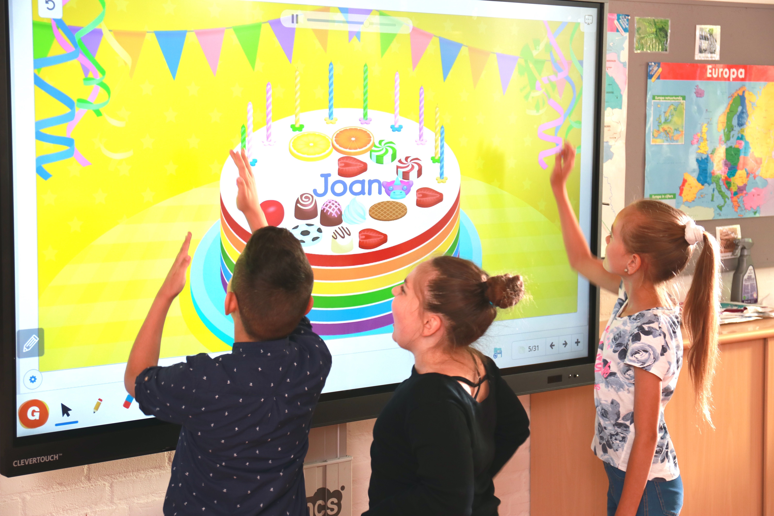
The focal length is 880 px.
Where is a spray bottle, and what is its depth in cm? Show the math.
Location: (744, 274)
Edges: (744, 238), (744, 302)
Apparent span = 302 - 238 = 64 px
True span ≈ 25.0 cm
Depth = focal length * true span / apparent span = 880 * 25.0 / 64 = 343.8 cm
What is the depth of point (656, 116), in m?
3.248
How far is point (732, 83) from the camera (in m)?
3.383
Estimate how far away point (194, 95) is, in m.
2.276
